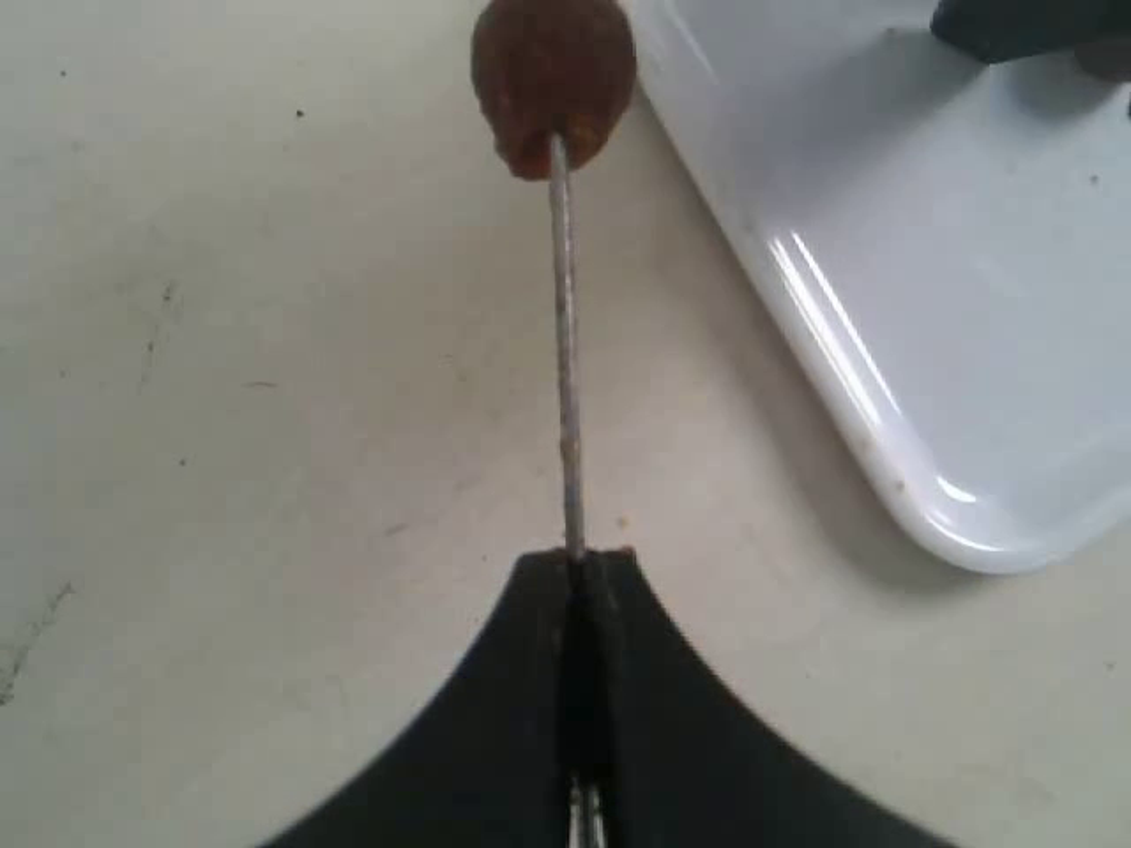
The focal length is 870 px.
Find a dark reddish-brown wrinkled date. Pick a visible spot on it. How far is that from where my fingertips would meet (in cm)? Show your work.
Where the fingertips would meet: at (574, 616), depth ≈ 12.0 cm
Dark reddish-brown wrinkled date: at (552, 60), depth ≈ 10.5 cm
Forward = object depth - fingertip depth = 10.5 - 12.0 = -1.5 cm
Right of the fingertips ≈ -0.3 cm
Down from the fingertips ≈ -7.1 cm
Straight-line distance = sqrt(forward^2 + right^2 + down^2) = sqrt((-1.5)^2 + (-0.3)^2 + (-7.1)^2) = 7.3 cm
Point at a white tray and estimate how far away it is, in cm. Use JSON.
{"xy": [921, 204], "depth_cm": 21.7}
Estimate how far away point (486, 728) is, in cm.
7.5
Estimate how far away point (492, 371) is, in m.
0.207
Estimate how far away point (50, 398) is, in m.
0.198
